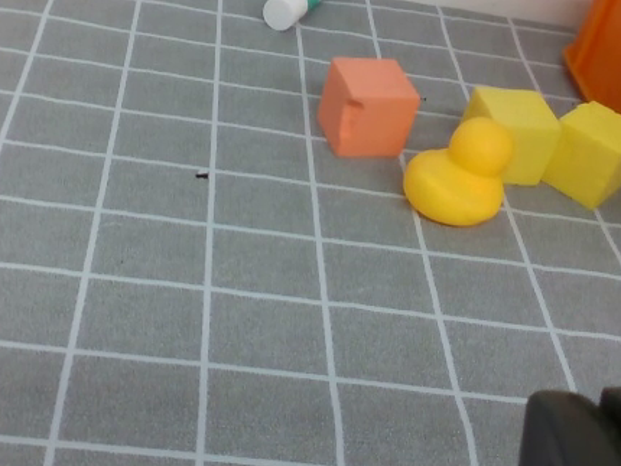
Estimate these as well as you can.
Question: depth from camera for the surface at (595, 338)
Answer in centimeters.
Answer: approx. 39.5 centimeters

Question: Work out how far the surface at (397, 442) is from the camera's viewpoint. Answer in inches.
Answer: approx. 12.8 inches

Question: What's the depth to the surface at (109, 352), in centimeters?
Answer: approx. 32.5 centimeters

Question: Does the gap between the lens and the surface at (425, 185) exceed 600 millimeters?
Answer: no

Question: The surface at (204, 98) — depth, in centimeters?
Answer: approx. 47.0 centimeters

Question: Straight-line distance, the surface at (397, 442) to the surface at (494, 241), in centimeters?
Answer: approx. 14.0 centimeters

